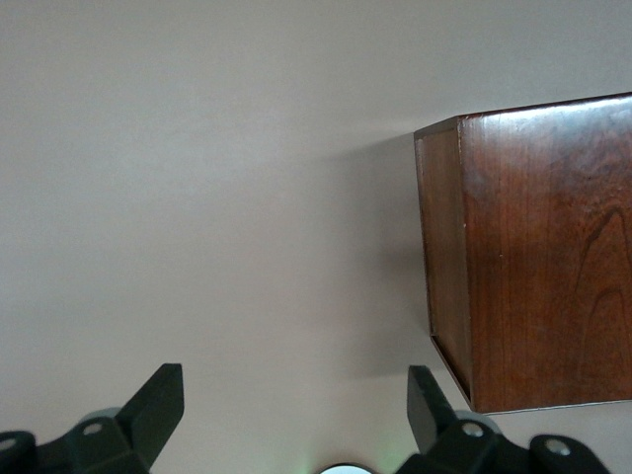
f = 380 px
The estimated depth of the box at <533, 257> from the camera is 16.1 inches.
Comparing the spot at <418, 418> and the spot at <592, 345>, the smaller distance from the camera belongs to the spot at <418, 418>.
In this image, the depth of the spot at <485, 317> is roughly 16.7 inches.
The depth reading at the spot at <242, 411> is 27.2 inches.
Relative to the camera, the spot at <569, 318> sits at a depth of 16.6 inches.
